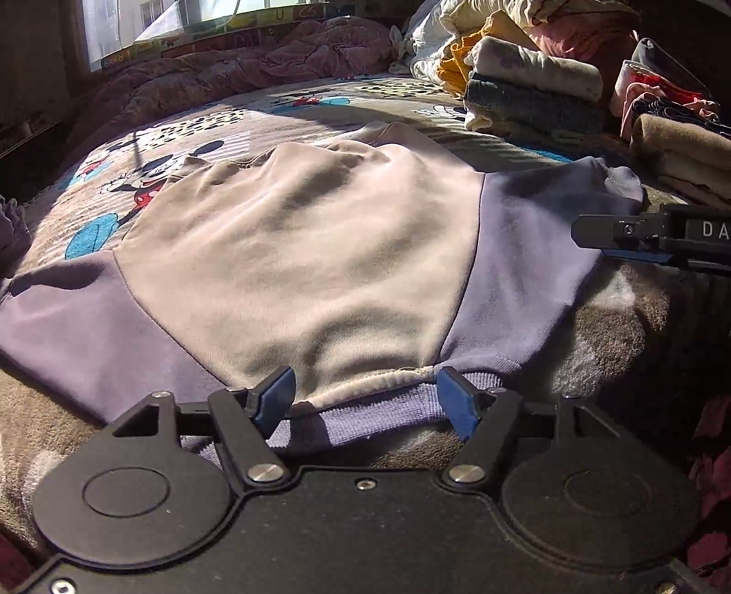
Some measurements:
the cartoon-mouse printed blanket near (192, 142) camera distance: 0.55 m
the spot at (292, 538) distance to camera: 0.04 m
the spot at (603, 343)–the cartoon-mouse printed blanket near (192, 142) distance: 0.69 m
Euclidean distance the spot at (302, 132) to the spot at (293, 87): 0.80 m
